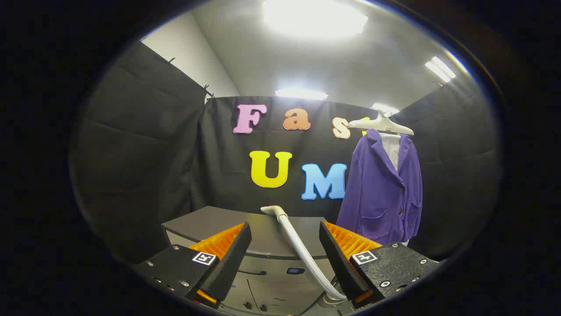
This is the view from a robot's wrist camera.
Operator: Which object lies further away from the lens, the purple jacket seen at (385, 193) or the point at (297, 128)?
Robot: the point at (297, 128)
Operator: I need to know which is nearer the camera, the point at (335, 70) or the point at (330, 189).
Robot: the point at (330, 189)
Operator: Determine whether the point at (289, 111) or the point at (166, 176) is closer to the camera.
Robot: the point at (166, 176)
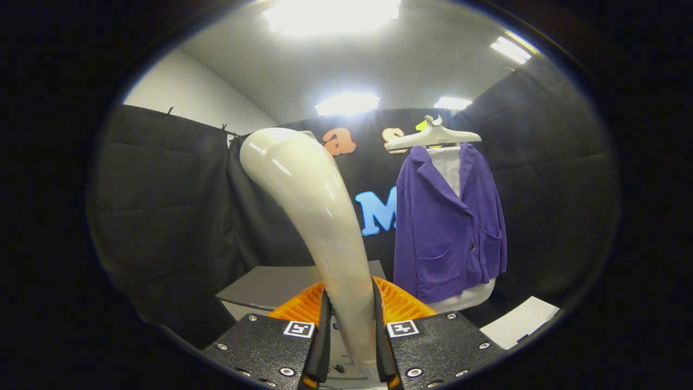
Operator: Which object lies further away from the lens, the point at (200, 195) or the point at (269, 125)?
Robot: the point at (269, 125)
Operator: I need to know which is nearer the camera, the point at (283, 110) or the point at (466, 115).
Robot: the point at (466, 115)
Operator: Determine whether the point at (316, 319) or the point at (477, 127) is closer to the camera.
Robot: the point at (316, 319)
